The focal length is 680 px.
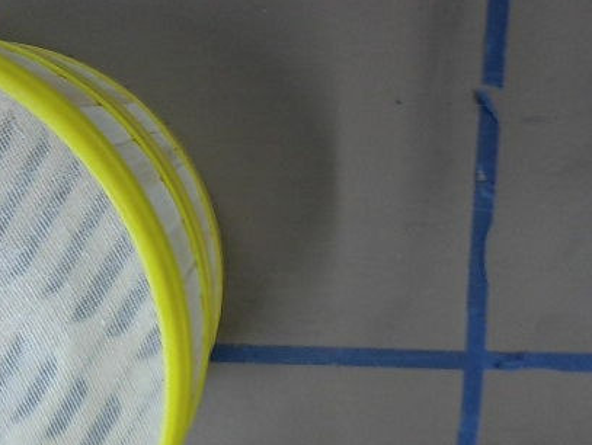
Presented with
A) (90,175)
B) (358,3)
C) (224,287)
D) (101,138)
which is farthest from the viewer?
(224,287)

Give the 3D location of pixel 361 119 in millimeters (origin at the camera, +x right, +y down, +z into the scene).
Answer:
(31, -49, 326)

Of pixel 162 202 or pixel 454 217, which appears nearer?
pixel 162 202

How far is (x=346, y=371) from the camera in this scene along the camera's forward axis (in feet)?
1.142

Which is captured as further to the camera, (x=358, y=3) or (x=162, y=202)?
(x=358, y=3)

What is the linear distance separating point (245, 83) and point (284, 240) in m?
0.078

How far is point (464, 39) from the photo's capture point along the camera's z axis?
1.054 ft

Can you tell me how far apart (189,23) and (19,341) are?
16.3cm

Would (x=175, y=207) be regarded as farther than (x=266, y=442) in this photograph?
No

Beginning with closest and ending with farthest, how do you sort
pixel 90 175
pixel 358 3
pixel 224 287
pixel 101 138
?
pixel 101 138
pixel 90 175
pixel 358 3
pixel 224 287

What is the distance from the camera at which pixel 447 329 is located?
34.6cm

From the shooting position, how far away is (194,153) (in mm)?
326

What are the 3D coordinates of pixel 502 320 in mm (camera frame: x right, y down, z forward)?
(103, 49, 346)

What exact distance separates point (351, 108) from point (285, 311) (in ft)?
0.346

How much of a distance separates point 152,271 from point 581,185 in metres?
0.220

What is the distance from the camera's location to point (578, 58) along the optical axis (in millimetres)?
324

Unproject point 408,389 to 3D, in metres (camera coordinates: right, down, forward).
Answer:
(0.057, 0.086, 0.351)

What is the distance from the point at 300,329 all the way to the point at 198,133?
0.111m

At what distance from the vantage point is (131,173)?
0.218 meters

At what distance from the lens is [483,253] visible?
1.113 feet

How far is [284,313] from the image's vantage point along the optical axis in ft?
1.121

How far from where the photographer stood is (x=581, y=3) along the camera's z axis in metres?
0.320

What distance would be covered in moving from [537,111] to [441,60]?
2.03 inches
